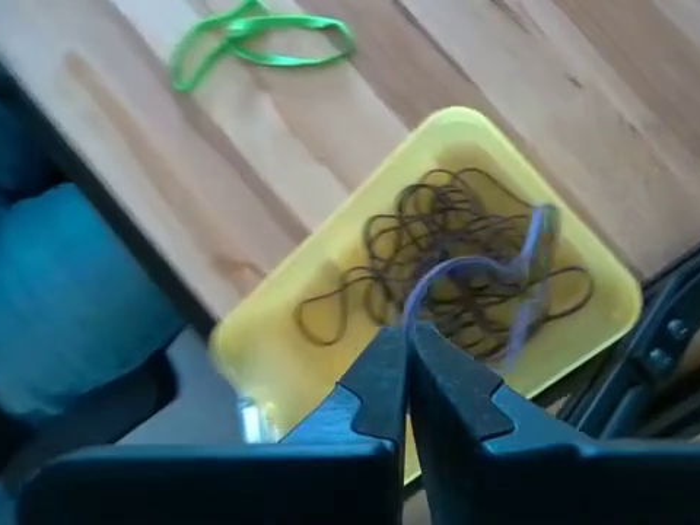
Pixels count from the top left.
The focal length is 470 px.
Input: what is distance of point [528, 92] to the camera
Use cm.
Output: 25.2 cm
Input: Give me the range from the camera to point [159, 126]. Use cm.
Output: 32.2 cm
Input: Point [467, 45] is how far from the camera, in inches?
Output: 10.1 in
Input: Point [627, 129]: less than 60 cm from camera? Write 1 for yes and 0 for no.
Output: 1
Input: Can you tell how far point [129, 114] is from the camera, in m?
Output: 0.328 m
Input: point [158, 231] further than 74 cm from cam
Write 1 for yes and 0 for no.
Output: 0
